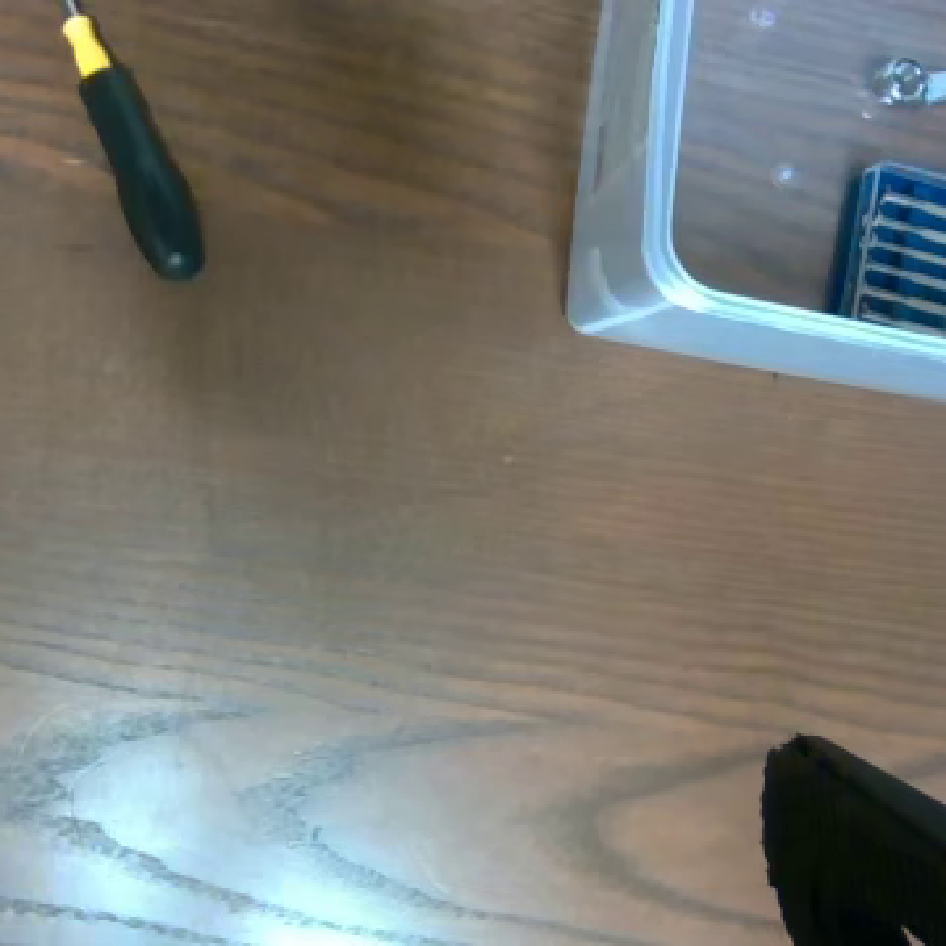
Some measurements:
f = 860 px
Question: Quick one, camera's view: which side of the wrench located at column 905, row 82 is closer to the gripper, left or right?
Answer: left

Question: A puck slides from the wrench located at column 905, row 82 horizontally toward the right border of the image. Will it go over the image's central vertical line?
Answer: no

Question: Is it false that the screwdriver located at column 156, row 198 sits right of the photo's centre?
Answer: yes

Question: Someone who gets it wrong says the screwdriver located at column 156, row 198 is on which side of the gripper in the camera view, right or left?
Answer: right

